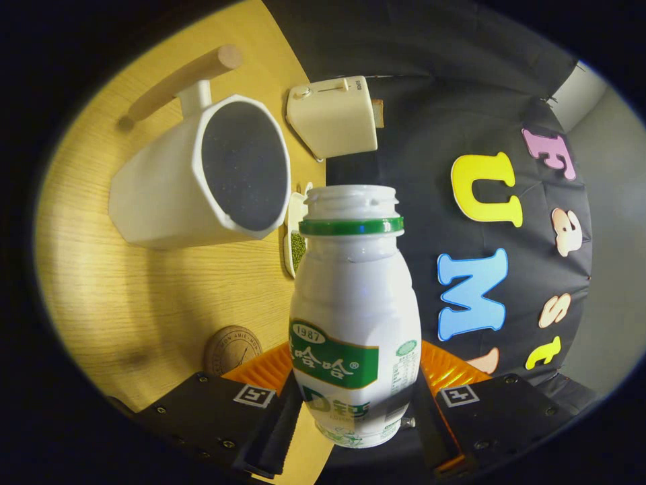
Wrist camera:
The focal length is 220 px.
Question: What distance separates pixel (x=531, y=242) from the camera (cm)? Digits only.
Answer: 57.1

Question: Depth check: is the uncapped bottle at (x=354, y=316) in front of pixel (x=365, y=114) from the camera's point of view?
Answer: Yes.

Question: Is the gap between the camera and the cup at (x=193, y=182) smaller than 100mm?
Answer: Yes.

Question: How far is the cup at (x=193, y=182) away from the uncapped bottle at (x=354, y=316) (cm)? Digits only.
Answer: 7.3

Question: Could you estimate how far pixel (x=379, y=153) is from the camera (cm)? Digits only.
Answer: 71.7

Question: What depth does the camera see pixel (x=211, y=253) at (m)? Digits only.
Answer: 0.208

